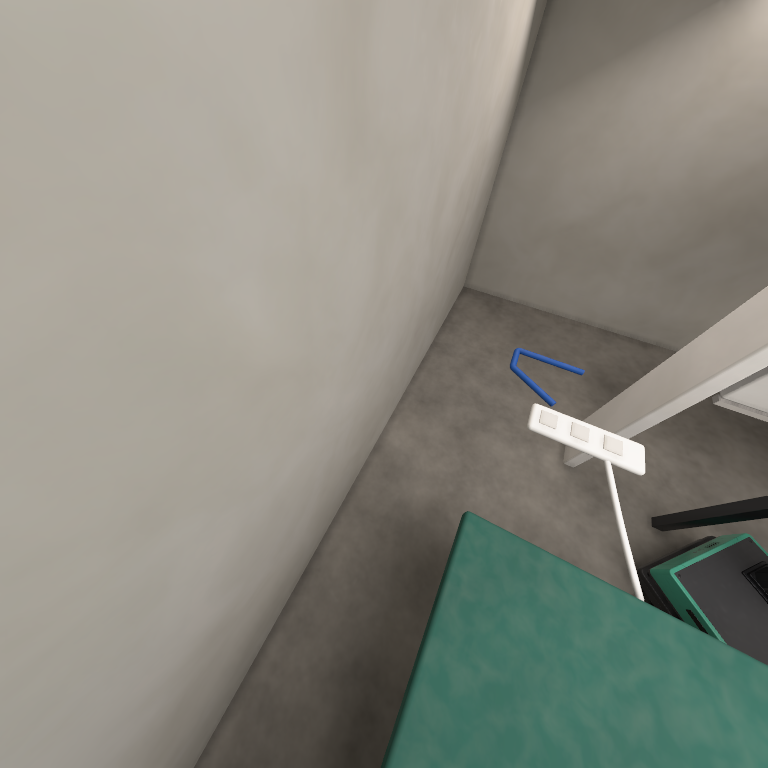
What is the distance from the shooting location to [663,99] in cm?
125.2

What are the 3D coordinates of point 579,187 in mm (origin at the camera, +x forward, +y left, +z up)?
(1601, -1144, 1150)

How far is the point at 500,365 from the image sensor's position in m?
1.929

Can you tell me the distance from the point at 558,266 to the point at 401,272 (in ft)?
5.496

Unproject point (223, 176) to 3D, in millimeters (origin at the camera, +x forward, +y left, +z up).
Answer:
(290, 170, 220)

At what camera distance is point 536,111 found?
57.40 inches

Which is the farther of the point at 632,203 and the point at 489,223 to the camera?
the point at 489,223

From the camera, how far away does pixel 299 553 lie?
3.545 ft

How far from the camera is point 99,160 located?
207 millimetres

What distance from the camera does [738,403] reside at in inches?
35.59

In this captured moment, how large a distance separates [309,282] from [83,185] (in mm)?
298

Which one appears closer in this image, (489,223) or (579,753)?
(579,753)

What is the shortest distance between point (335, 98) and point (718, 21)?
1.839 meters

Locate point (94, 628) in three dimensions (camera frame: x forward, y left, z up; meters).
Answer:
(0.364, 0.386, -0.326)

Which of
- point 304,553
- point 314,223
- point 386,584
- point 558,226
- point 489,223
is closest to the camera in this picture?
point 314,223

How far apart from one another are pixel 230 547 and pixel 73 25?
2.406 feet

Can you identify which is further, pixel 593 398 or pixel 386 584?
pixel 593 398

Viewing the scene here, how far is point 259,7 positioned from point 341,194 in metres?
0.219

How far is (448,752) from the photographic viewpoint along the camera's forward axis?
0.494m

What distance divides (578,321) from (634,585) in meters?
2.049

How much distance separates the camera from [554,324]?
2.164m

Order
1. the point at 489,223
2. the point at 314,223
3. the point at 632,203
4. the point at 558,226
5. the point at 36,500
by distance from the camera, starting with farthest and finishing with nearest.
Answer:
the point at 489,223
the point at 558,226
the point at 632,203
the point at 314,223
the point at 36,500

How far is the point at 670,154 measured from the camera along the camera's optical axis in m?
1.359
